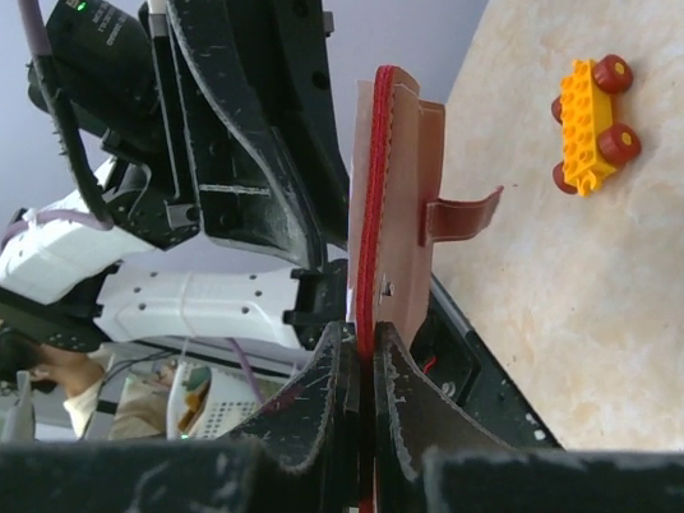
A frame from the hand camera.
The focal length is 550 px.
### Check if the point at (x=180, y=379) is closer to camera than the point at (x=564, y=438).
Nope

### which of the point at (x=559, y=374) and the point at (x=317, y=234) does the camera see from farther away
The point at (x=559, y=374)

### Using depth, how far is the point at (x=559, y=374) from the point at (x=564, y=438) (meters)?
Approximately 0.044 meters

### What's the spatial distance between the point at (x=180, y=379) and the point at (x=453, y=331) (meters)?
Approximately 0.711 meters

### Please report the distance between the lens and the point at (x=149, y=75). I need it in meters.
Approximately 0.285 meters

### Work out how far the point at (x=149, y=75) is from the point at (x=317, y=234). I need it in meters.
Approximately 0.159 meters

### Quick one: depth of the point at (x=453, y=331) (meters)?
Approximately 0.527 meters

